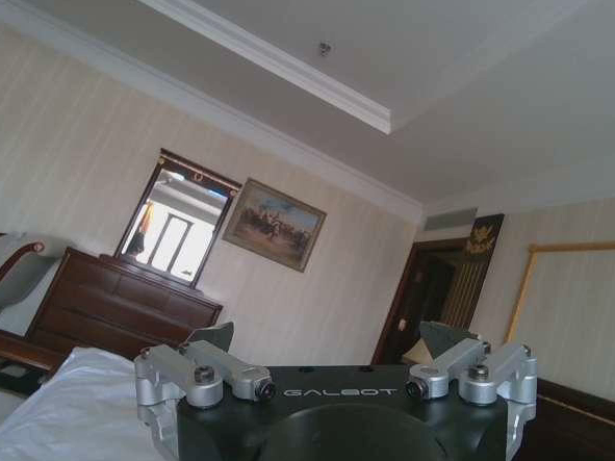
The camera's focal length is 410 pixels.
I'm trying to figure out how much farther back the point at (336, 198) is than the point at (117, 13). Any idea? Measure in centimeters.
112 cm
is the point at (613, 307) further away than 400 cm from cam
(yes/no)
no
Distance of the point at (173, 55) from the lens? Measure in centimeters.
305 cm
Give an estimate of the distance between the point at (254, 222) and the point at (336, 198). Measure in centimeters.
82 cm
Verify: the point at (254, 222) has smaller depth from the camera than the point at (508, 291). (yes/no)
no
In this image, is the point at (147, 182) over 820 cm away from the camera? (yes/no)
no
